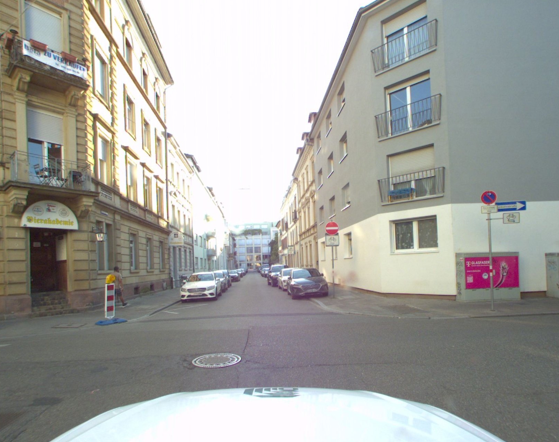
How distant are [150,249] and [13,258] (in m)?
10.7

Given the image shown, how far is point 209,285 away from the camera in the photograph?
53.7 feet

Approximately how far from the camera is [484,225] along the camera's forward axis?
480 inches

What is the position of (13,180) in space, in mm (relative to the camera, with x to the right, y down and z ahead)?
(-8481, -1253, 10550)

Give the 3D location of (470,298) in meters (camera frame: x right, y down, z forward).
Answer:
(6.45, 2.61, 11.37)

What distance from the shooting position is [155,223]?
21.8m

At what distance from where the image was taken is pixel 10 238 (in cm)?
1105

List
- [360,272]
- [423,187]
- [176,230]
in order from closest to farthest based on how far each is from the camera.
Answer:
[423,187], [360,272], [176,230]

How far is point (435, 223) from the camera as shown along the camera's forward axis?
12.9 m

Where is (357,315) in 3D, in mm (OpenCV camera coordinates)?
(2350, 2821, 9924)

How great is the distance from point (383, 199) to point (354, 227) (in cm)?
356

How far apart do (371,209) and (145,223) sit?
44.0ft

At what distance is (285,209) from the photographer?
53.5m

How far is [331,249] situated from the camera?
22261 millimetres

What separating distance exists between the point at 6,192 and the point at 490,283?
54.7ft

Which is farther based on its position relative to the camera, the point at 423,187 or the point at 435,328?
the point at 423,187

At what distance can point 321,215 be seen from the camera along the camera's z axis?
1024 inches

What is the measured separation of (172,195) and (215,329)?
2157cm

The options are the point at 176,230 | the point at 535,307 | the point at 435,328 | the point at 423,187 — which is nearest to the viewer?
the point at 435,328

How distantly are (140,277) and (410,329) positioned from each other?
1595cm

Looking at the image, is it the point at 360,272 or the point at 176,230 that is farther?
the point at 176,230

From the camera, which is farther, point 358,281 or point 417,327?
point 358,281

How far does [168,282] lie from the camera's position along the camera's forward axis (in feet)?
80.6
